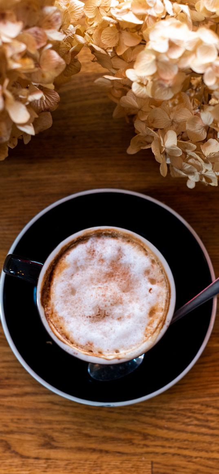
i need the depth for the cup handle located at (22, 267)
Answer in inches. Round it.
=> 17 inches
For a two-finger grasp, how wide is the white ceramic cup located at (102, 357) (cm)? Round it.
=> 9 centimetres
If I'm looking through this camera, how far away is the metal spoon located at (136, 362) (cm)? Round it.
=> 45 centimetres
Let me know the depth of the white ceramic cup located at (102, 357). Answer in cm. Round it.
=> 41 centimetres
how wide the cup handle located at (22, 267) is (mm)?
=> 13 millimetres
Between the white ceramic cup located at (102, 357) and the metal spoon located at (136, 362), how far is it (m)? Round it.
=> 0.05 metres
